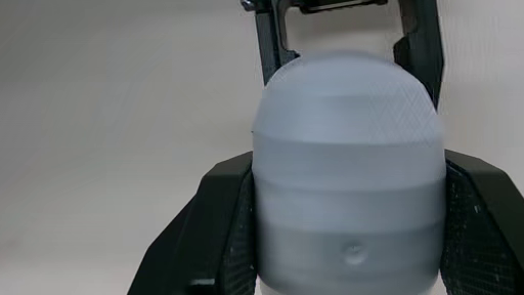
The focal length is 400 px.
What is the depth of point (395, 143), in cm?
7.7
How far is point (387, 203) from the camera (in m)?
0.076
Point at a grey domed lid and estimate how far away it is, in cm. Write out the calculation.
Location: (348, 194)
Endpoints: (256, 201), (444, 187)
Span in the image = sqrt((444 - 256)^2 + (201 - 187)^2) = 189 px
Real span: about 3.9 cm
Distance = focal length * real span / span in the image = 400 * 3.9 / 189 = 8.3 cm
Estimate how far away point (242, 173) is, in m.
0.080
